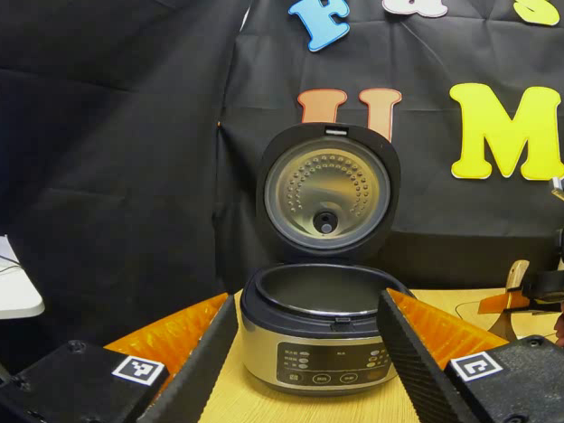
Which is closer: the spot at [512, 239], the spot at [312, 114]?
The spot at [512, 239].

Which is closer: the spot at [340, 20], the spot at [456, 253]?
The spot at [456, 253].

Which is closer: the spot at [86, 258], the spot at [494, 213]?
The spot at [494, 213].

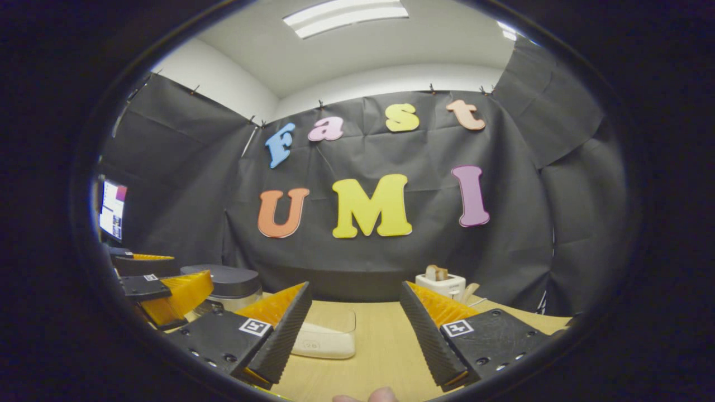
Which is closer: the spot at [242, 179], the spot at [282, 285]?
The spot at [282, 285].

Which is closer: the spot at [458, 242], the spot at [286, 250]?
The spot at [458, 242].

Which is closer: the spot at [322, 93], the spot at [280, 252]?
The spot at [280, 252].

